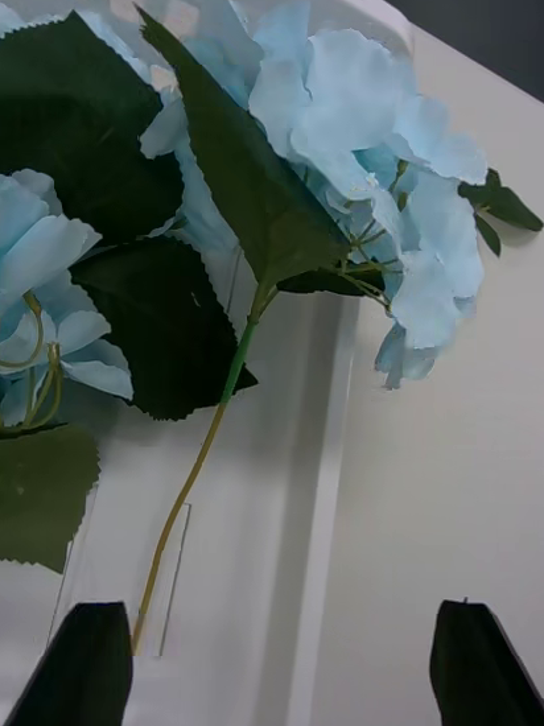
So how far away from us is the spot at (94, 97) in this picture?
206 mm.
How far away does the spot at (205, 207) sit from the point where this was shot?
244 mm.
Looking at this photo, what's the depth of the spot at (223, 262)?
301 mm.
